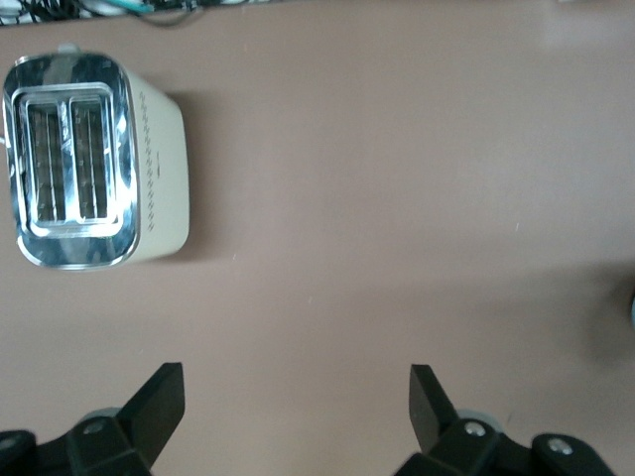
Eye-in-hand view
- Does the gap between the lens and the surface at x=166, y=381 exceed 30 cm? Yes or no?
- No.
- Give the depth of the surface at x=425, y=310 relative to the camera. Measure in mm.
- 603 mm.
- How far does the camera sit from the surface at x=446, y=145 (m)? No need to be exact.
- 0.59 m.
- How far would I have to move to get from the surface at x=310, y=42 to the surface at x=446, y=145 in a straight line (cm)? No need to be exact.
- 26 cm.
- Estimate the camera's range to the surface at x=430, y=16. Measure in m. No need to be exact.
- 0.58 m.
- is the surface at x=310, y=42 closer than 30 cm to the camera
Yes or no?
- No.
